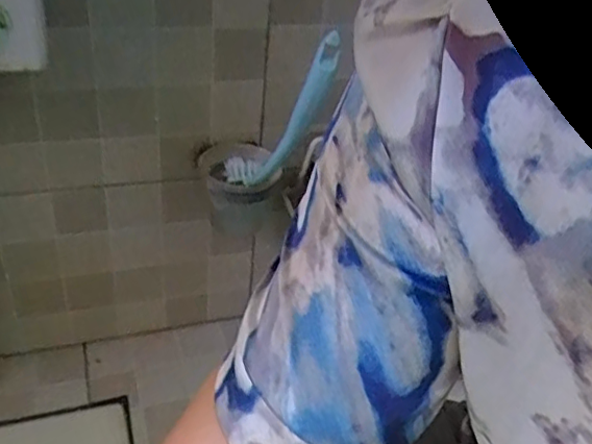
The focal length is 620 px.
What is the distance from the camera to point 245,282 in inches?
40.48

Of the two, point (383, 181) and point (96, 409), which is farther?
point (96, 409)

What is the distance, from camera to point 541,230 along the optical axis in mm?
209

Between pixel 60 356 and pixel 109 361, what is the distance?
0.244 ft

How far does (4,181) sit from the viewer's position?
792 mm

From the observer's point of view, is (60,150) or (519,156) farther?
(60,150)

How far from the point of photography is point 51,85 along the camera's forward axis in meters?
0.717

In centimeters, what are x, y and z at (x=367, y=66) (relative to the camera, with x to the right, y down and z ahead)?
(2.5, -5.5, 21.8)

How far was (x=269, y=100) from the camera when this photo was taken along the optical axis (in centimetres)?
85.5

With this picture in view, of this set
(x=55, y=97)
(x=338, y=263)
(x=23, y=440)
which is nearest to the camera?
(x=338, y=263)

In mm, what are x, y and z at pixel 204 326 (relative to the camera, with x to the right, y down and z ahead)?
(-152, 175, 1040)

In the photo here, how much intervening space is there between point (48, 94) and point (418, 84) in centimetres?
64.0

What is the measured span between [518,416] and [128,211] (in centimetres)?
71.7

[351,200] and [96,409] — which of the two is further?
[96,409]

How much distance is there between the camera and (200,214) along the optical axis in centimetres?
90.4

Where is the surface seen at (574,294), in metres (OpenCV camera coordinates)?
(0.095, 0.025, 0.212)

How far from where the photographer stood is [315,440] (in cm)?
21.8

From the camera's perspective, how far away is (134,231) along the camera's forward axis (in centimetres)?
90.1

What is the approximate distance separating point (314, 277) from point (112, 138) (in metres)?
0.616

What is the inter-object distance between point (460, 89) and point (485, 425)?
0.413 ft

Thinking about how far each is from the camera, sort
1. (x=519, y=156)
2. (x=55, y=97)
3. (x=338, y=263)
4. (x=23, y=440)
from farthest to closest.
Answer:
(x=23, y=440), (x=55, y=97), (x=338, y=263), (x=519, y=156)

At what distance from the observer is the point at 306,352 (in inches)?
8.71
